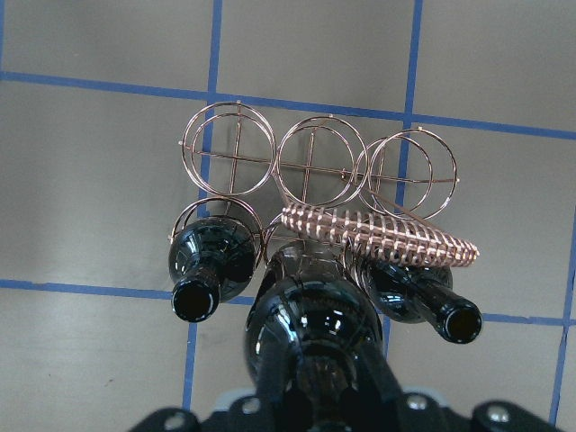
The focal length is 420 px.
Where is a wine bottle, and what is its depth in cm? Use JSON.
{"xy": [212, 254], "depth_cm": 30.7}
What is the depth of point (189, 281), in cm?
24.7
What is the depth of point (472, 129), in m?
0.51
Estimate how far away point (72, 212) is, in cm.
48.5
